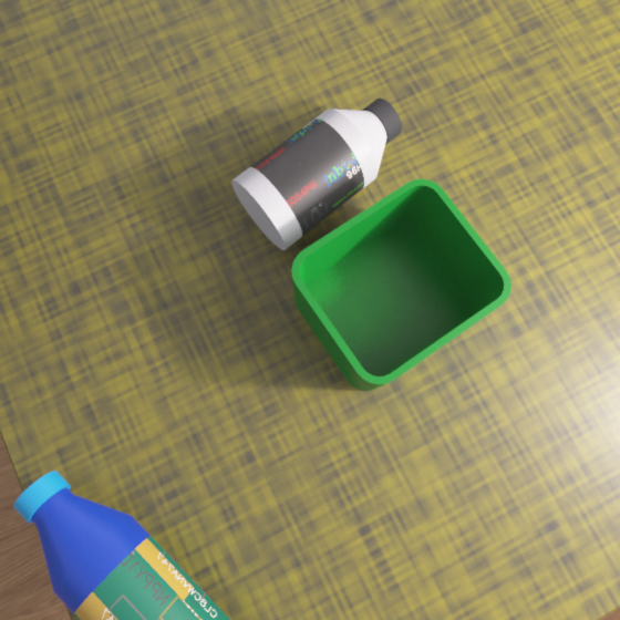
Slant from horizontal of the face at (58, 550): 27°
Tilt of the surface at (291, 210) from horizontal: 41°
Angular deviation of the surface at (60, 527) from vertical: 65°
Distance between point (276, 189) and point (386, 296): 11.2 centimeters
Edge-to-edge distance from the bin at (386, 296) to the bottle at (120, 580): 15.8 centimeters
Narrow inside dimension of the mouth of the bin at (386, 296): 8.6 centimeters
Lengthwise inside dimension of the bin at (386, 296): 10.2 centimeters
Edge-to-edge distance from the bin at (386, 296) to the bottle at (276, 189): 2.0 centimeters
